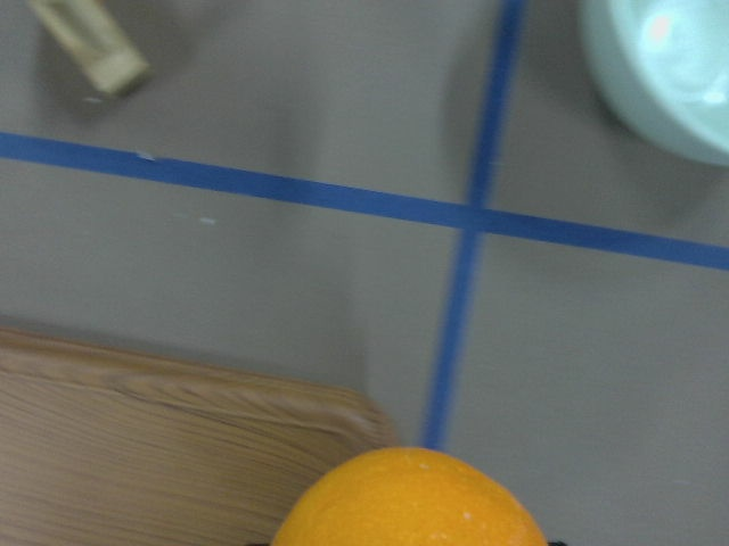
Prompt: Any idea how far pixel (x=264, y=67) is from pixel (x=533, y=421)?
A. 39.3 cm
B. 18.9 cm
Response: B

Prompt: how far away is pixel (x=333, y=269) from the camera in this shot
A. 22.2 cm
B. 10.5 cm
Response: A

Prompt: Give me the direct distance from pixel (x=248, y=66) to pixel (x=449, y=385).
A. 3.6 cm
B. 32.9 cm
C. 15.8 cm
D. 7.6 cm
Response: C

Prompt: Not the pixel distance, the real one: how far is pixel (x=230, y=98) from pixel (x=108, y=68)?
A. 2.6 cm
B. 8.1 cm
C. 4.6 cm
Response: C

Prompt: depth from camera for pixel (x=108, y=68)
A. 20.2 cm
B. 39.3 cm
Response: A

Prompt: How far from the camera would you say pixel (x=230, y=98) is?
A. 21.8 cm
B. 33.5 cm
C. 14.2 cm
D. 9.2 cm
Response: A

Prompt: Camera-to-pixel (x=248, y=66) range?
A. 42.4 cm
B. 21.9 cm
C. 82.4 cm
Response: B

